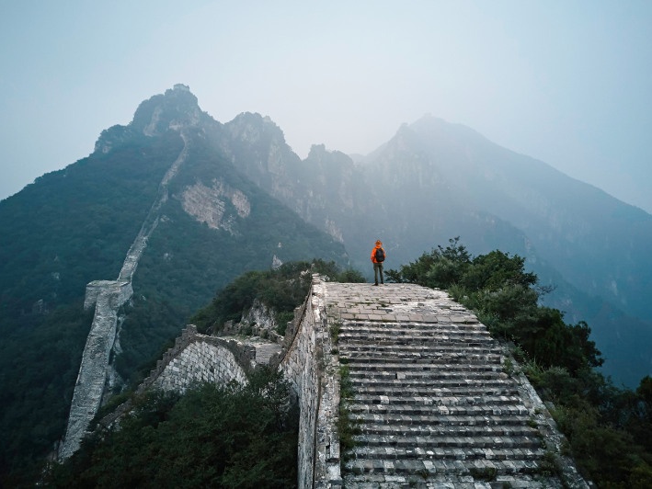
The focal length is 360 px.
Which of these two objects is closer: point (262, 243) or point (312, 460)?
point (312, 460)

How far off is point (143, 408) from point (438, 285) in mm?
12612

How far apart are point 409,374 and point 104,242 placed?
64.3 meters

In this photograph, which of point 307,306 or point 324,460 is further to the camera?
point 307,306

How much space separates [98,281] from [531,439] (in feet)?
154

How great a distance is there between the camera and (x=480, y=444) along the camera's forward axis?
6083 mm

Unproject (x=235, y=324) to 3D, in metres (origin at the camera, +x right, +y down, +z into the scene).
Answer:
(-5.94, 5.35, 23.82)

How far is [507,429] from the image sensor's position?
636 centimetres

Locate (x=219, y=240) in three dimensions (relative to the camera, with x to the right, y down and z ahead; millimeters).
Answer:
(-21850, -779, 74082)

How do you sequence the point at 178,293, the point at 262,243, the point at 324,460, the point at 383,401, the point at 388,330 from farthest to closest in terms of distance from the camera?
the point at 262,243 > the point at 178,293 > the point at 388,330 > the point at 383,401 > the point at 324,460

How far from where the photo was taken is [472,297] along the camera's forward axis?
10900 mm

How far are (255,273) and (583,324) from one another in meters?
23.5

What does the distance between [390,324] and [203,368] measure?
1007cm

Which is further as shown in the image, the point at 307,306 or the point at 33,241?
the point at 33,241

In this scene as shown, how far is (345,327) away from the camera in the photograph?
8.64m

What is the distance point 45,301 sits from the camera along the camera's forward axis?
4494cm

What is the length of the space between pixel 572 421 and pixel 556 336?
10.1 feet

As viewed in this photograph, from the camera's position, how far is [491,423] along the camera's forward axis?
6.51 m

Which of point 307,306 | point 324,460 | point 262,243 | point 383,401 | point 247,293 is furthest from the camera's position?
point 262,243

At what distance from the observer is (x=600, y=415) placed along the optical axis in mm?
6520

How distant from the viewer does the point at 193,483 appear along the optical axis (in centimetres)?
758

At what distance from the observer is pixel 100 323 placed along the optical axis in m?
35.6

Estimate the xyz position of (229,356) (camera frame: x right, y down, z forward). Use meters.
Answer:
(-3.72, 4.34, 13.92)
